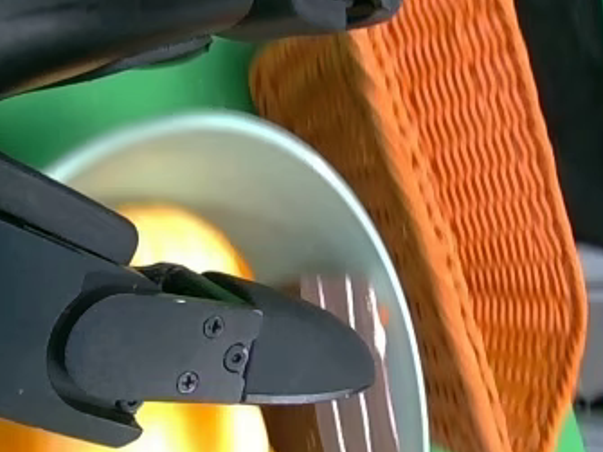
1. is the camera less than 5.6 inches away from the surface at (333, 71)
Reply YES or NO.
NO
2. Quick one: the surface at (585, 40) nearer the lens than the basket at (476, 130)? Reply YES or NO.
NO
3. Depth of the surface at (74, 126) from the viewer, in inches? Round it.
The surface at (74, 126) sits about 10 inches away.
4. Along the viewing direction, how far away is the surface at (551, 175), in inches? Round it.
Close to 18 inches.
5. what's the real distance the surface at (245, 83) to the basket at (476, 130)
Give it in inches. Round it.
~7 inches
